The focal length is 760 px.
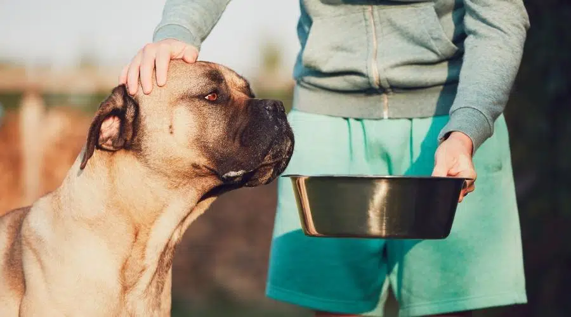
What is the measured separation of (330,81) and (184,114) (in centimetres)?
58

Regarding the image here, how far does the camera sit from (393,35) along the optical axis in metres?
2.87

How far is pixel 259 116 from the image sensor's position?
3002mm

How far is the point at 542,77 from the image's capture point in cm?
479

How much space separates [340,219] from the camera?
7.81ft

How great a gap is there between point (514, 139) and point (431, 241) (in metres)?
2.47

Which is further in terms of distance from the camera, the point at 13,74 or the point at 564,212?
the point at 13,74

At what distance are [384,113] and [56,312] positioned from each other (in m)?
1.39

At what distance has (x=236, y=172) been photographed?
295 cm

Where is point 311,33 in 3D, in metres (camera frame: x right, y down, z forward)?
(0.10, -0.49, 2.96)

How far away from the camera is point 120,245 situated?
109 inches

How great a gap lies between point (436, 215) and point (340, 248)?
0.66 metres

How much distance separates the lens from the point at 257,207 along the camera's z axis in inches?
302

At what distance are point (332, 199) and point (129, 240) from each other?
848 mm

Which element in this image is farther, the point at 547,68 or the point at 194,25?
the point at 547,68

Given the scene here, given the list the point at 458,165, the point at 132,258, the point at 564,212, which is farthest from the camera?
the point at 564,212

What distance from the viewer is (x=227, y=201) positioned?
25.0ft

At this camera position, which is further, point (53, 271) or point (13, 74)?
point (13, 74)

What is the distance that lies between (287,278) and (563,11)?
2.66 m

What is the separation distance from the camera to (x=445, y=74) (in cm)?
282

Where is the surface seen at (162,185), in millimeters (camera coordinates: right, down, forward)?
(-472, 104, 2914)

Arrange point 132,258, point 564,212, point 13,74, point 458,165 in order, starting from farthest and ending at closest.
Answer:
point 13,74 > point 564,212 > point 132,258 > point 458,165

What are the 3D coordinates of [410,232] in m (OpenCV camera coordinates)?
(0.39, 0.23, 2.35)
